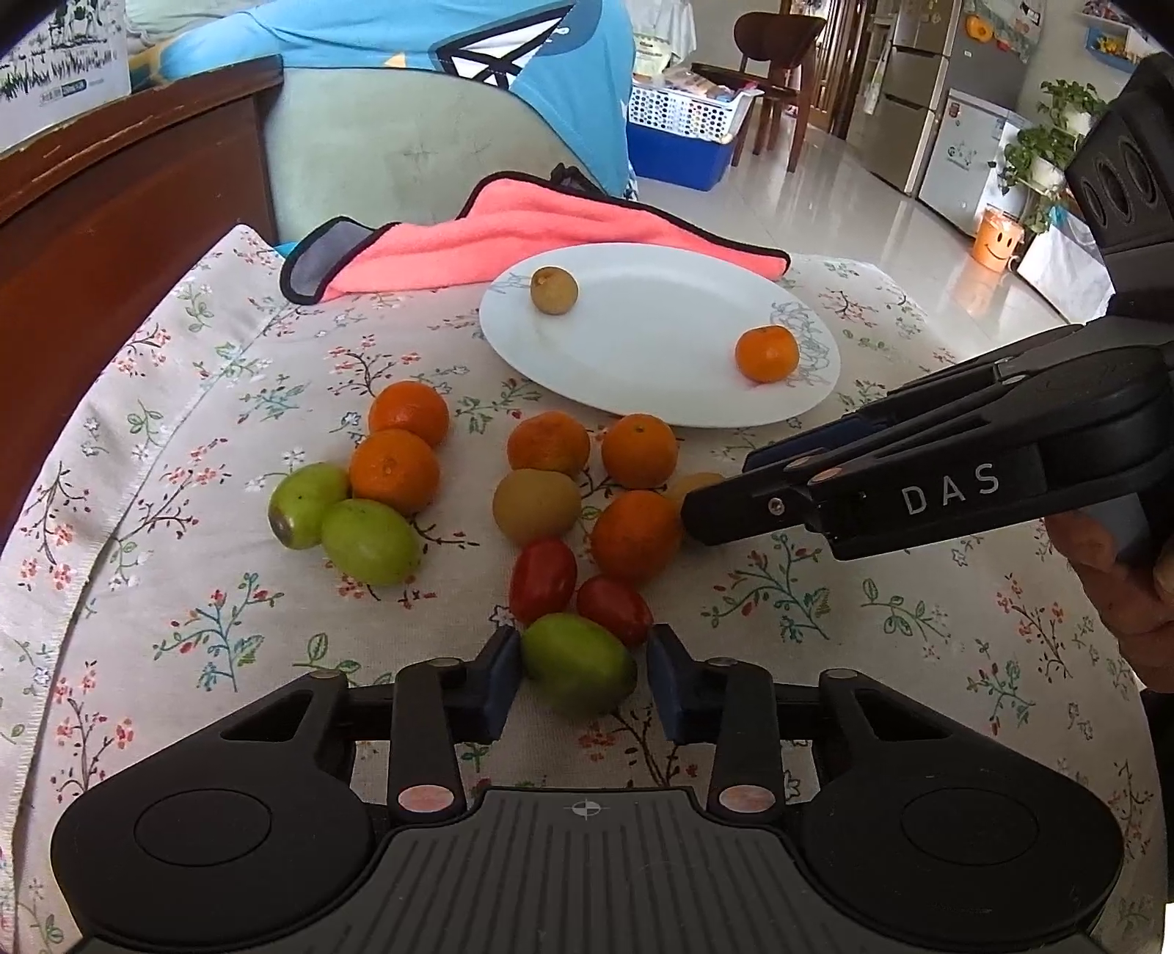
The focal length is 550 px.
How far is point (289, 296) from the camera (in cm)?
32.3
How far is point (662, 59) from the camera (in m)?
1.257
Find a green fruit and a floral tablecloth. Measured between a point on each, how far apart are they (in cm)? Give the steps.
Green fruit: pixel (578, 663), depth ≈ 14.8 cm
Floral tablecloth: pixel (221, 588), depth ≈ 17.2 cm
Difference in the image plane ≈ 13.7 cm
Depth difference = 17.2 - 14.8 = 2.4 cm
Straight-line distance = √(difference in the image plane² + depth difference²) = √(13.7² + 2.4²) = 13.9 cm
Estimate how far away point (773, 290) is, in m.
0.336
